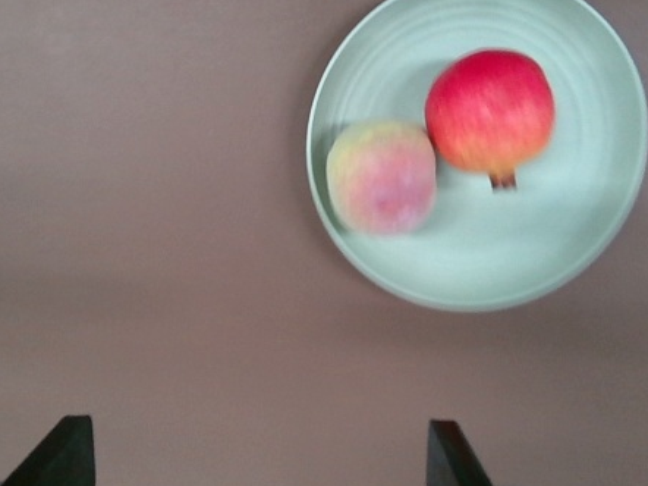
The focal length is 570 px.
Input: the move, not forward, that aims the claw at the mint green plate at pixel 490,251?
Output: Right: 0.149 m / up: 0.012 m
Input: To aim at the peach at pixel 381,160, where should the TCP go, across and up or down?
Output: Right: 0.061 m / up: 0.077 m
Input: Tell me the along-axis distance from the gripper's tips to the mint green plate at pixel 490,251.
Output: 0.248 m
Input: Robot self-check: advance 0.3 m in gripper direction; still short of the peach at pixel 381,160? Yes or no?
Output: No
Input: Please estimate how far the pomegranate at pixel 490,104 lies ahead of the gripper tips along its pointing axis.
Output: 0.183 m
Input: I want to point straight at the pomegranate at pixel 490,104. In my camera view, up or down?
Output: Up
Input: How far to the left or right of where the gripper is pointing is the pomegranate at pixel 490,104?
Output: Right: 0.123 m
